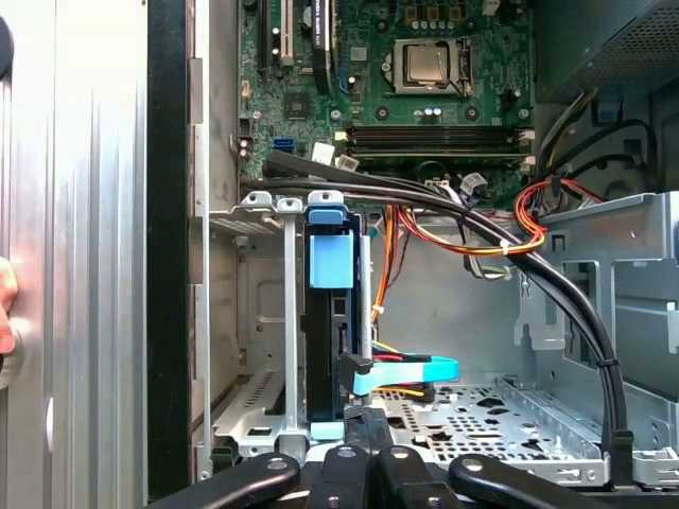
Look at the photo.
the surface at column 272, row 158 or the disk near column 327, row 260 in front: the disk near column 327, row 260
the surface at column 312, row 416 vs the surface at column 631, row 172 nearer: the surface at column 312, row 416
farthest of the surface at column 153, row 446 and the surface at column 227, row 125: the surface at column 227, row 125
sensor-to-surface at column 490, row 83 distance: 13.8 inches
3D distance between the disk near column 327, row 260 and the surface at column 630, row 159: 12.1 inches
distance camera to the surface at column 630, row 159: 14.0 inches
